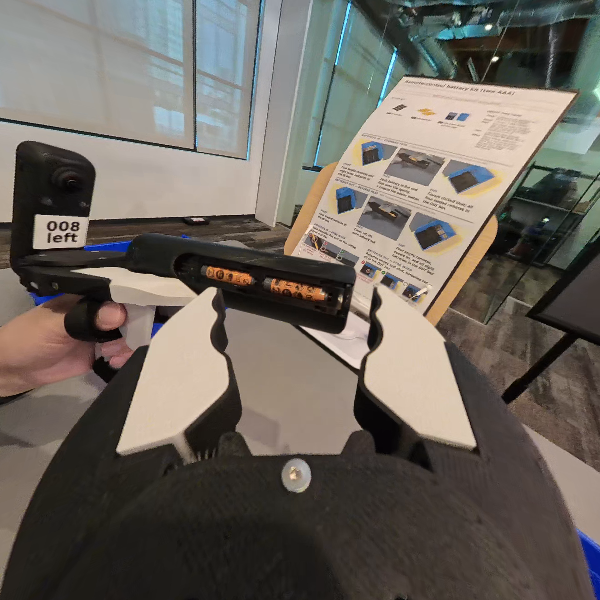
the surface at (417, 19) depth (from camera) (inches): 125
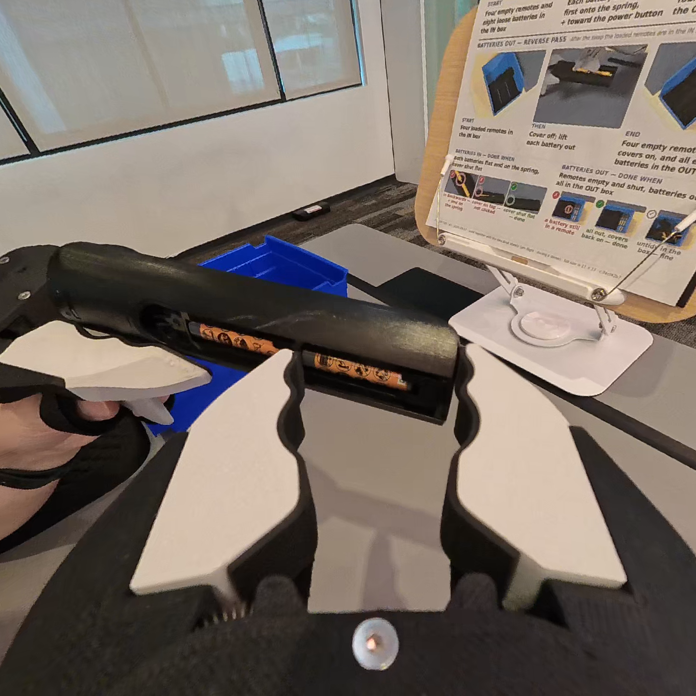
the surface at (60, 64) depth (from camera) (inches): 90
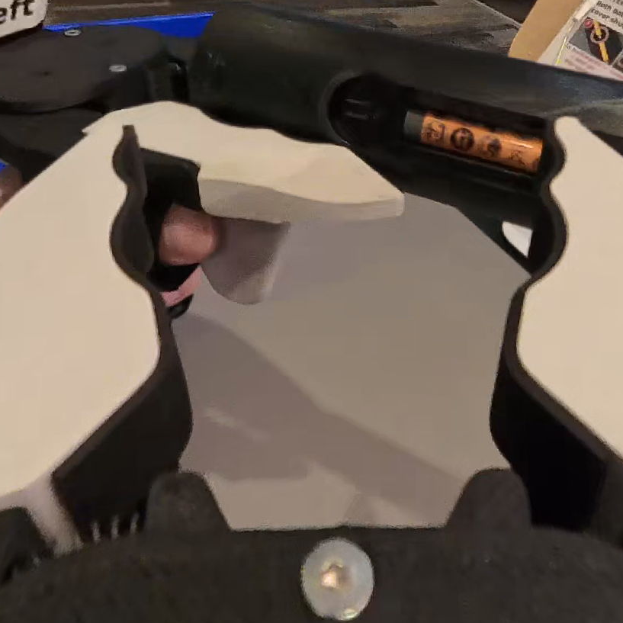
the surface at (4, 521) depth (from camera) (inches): 3
